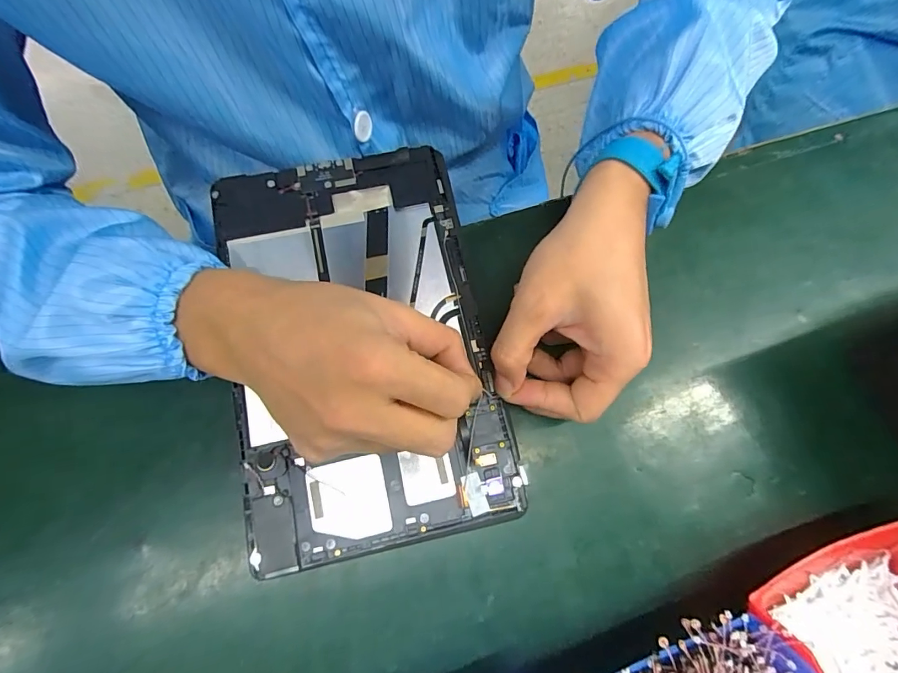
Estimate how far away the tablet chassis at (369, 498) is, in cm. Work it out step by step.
Edges: (328, 160), (393, 548)
True size ≈ 23.7 cm
Size in pixels = √((393 − 328)² + (548 − 160)²) = 393 px
Focal length ≈ 440 px
Depth = focal length × true size ÷ size in pixels = 440 × 23.7 ÷ 393 = 26.5 cm
